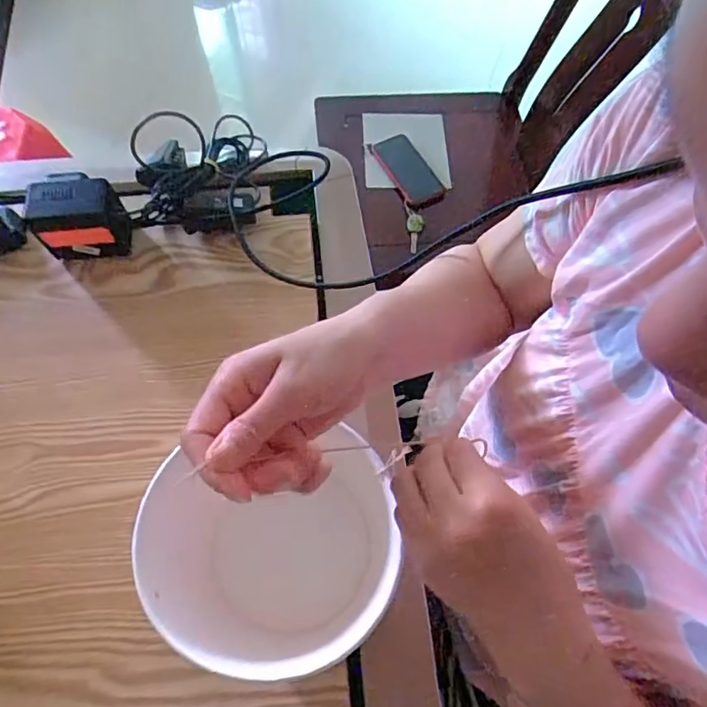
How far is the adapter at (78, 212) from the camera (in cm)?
54.6
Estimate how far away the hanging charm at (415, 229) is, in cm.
100.1
